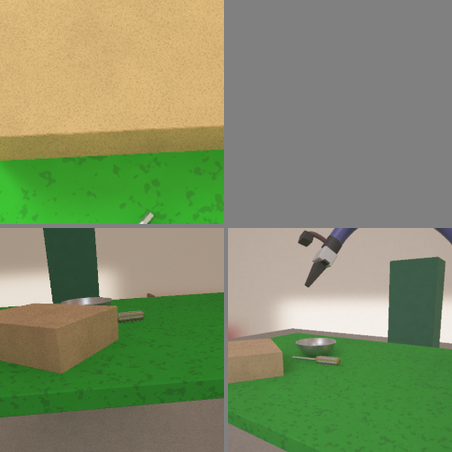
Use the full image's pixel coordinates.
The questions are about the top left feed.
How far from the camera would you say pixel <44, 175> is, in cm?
Roughly 36.1 centimeters.
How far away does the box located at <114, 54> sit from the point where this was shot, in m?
It's about 0.328 meters away.
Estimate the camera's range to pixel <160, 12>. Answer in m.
0.342 meters.
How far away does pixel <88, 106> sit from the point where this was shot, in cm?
Somewhere near 31.3 centimeters.
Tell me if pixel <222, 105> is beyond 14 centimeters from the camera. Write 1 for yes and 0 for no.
1
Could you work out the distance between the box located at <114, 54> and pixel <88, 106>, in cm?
Roughly 4.8 centimeters.
